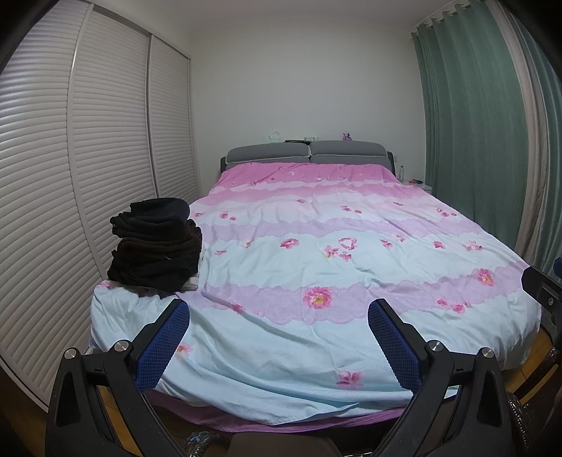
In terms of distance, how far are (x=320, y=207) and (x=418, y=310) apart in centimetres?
67.9

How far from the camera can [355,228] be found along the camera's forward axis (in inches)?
31.06

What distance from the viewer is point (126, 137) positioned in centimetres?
121.6

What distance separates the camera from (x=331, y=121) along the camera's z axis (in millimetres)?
2202

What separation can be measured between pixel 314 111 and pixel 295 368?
2550 millimetres

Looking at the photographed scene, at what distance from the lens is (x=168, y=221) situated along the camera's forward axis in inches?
22.24

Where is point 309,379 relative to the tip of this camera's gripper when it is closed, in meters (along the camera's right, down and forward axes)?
(0.053, 0.200, 0.172)

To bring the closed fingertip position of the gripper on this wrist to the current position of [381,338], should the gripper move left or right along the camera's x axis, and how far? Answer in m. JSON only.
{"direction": "right", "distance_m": 0.051}

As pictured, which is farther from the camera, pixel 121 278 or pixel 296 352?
pixel 121 278

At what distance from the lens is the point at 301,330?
0.440 m

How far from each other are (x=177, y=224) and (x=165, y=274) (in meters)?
0.149

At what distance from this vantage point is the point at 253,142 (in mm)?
2365

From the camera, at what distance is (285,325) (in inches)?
17.91

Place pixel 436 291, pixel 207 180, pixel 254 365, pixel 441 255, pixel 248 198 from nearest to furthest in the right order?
pixel 254 365 < pixel 436 291 < pixel 441 255 < pixel 248 198 < pixel 207 180

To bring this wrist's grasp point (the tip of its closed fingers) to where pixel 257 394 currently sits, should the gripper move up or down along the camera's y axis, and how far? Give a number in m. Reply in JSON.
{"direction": "down", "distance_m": 0.219}

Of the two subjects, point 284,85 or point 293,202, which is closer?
point 293,202

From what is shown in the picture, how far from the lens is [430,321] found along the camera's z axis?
1.285ft

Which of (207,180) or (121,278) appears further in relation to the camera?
(207,180)

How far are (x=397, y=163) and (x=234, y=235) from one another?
7.822ft

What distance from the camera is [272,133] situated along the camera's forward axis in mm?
2313

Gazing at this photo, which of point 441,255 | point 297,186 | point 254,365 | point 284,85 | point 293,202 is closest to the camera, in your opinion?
point 254,365

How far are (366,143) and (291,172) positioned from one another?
3.558 ft

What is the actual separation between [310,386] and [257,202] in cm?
102.7

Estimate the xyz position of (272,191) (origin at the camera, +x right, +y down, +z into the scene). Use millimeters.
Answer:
(-39, -321, 1427)

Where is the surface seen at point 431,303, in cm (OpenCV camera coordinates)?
(41.8, 17.4, 45.8)

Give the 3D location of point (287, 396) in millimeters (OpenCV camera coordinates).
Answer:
(16, 252, 280)

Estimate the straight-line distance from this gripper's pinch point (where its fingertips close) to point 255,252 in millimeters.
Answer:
600
